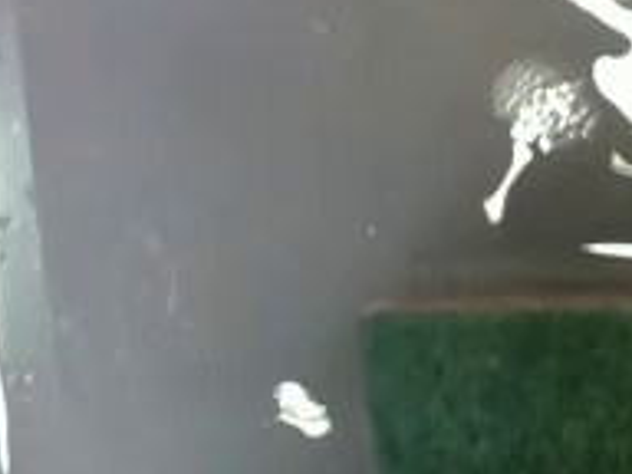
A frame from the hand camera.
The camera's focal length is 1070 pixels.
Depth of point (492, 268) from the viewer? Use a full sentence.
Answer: The camera sees point (492, 268) at a depth of 143 millimetres.
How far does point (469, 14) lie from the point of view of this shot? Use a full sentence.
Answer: The distance from the camera to point (469, 14) comes out to 144 millimetres.
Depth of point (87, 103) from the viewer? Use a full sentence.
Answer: Relative to the camera, point (87, 103) sits at a depth of 154 millimetres.
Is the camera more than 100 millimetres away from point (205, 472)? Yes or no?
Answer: Yes
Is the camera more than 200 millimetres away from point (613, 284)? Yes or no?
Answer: No
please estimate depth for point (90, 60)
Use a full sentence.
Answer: In camera coordinates, point (90, 60) has a depth of 154 millimetres.
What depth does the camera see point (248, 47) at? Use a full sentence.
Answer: The photo places point (248, 47) at a depth of 150 millimetres.
